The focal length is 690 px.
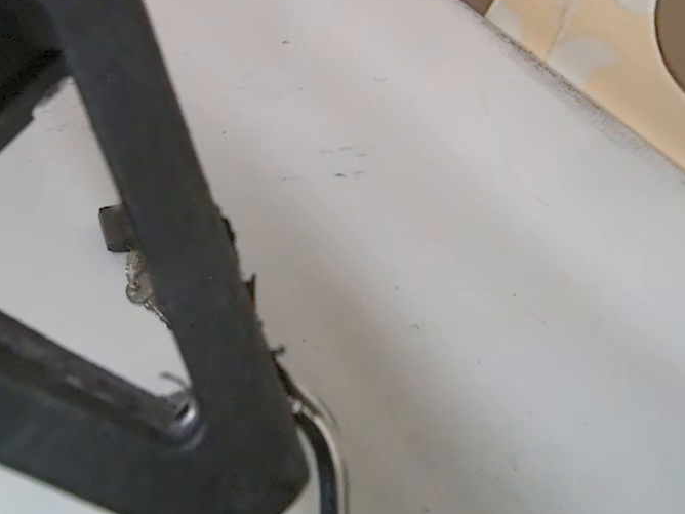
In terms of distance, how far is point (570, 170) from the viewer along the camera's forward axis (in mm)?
577

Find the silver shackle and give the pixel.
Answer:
(332, 484)

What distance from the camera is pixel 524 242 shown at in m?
0.511

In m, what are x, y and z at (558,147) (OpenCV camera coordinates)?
(0.174, -0.086, 0.595)

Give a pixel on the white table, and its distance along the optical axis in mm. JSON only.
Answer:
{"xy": [575, 379], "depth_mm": 443}

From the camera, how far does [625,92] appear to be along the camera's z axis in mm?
661

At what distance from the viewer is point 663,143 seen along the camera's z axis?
652 mm

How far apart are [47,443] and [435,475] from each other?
324mm

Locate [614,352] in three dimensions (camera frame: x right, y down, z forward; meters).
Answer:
(0.168, 0.055, 0.466)

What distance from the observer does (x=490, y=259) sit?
49.0cm

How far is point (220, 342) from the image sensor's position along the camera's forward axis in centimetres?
7.9

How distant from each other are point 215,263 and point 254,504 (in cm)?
2.8

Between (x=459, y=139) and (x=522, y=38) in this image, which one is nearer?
(x=459, y=139)

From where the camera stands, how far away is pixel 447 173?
54.0 cm

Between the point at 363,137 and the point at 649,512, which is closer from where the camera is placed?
the point at 649,512

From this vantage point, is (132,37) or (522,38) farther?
(522,38)

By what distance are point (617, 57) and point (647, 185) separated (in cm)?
13.3

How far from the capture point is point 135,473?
0.255 ft

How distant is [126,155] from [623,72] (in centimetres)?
66.2
